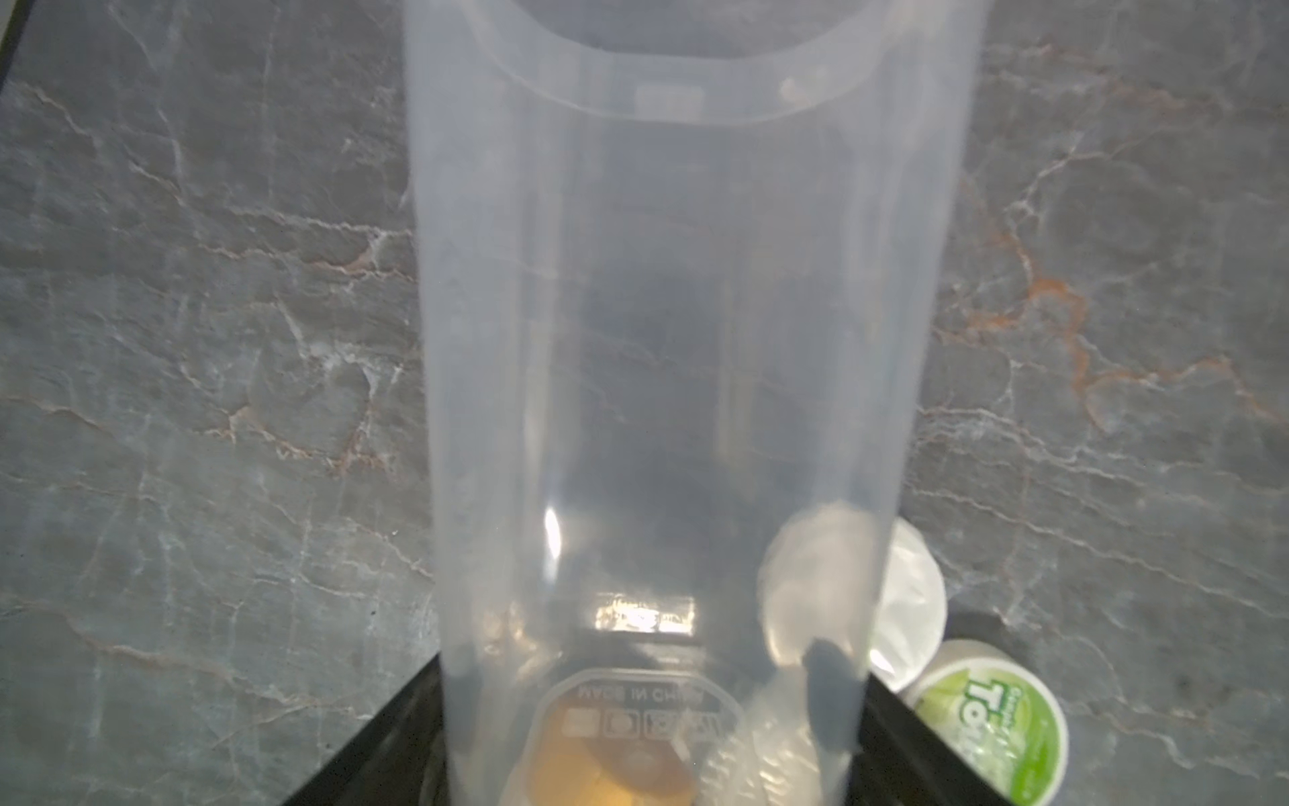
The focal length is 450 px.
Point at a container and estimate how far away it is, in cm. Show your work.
Location: (687, 169)
Opposite edges: (427, 403), (913, 403)
Size in pixels = 913 - 427 = 486 px
Physical size ~ 12.8 cm
Distance from the camera = focal length * physical size / size in pixels = 450 * 12.8 / 486 = 11.9 cm
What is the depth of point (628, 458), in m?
0.12
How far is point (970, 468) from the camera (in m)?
0.12
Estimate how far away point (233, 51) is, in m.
0.11
